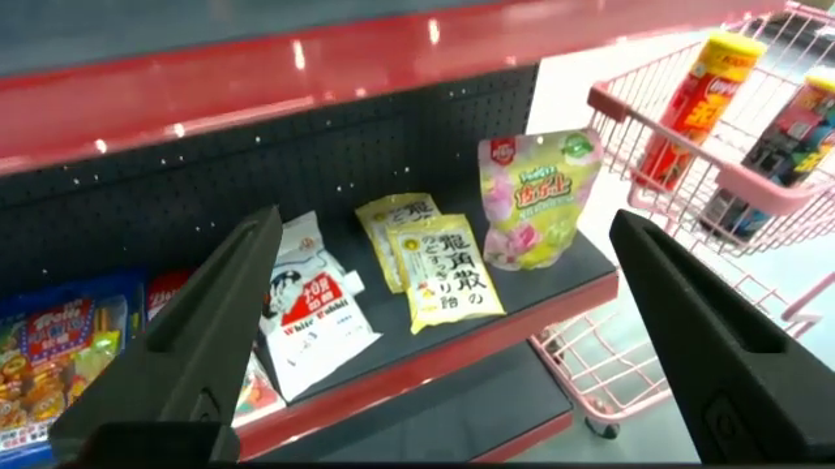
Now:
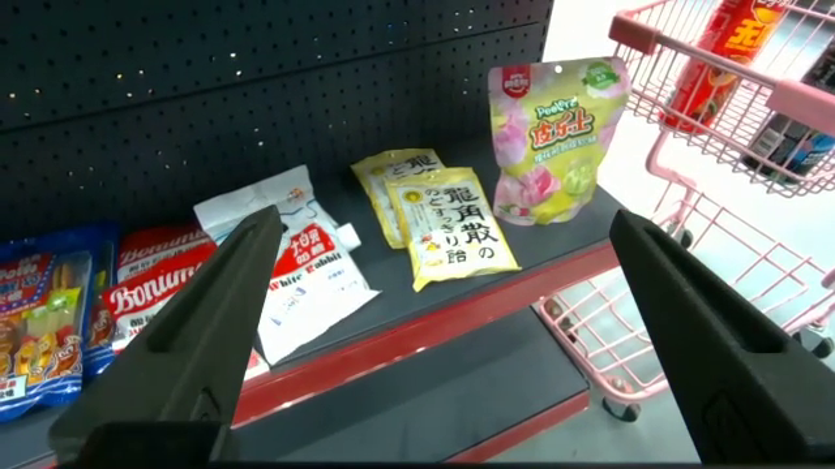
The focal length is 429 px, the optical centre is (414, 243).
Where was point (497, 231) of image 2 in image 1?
[486, 277]
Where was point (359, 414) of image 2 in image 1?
[359, 433]
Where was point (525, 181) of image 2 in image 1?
[511, 235]
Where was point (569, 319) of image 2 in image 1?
[556, 342]
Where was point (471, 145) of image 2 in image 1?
[465, 188]
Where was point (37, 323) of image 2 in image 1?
[83, 364]
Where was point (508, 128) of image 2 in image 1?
[495, 191]
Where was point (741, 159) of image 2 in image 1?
[698, 221]
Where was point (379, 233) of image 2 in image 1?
[380, 278]
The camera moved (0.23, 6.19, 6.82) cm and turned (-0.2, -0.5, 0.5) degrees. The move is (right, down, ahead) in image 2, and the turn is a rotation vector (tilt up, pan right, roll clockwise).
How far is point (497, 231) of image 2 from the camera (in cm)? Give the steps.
In image 1: (486, 277)
Lens distortion: small
Without the rotation = (486, 277) rotated by (0.2, 0.5, -0.5) degrees = (490, 275)
Parallax in y = 275 - 231 = 44 px
Pixels from centre = 275 - 243 = 32 px
Depth = (focal length * move down - pixels from centre * move ahead) / parallax = (429 * 6.19 - 32 * 6.82) / 44 = (2655.51 - 218.24) / 44 = 2437.27 / 44 = 55.4 cm
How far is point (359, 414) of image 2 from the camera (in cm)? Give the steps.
In image 1: (359, 433)
Lens distortion: small
Without the rotation = (359, 433) rotated by (0.2, 0.5, -0.5) degrees = (365, 431)
Parallax in y = 431 - 414 = 17 px
Pixels from centre = 431 - 243 = 188 px
Depth = (focal length * move down - pixels from centre * move ahead) / parallax = (429 * 6.19 - 188 * 6.82) / 17 = (2655.51 - 1282.16) / 17 = 1373.35 / 17 = 80.8 cm
